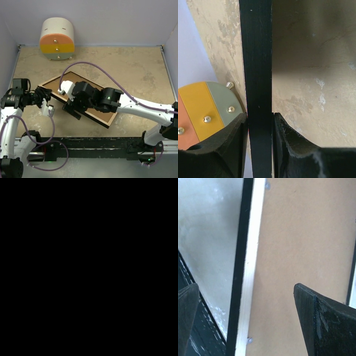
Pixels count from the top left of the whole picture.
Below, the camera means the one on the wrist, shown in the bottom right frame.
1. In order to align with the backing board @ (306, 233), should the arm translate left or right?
Right.
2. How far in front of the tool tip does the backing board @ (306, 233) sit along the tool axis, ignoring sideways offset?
122 mm.
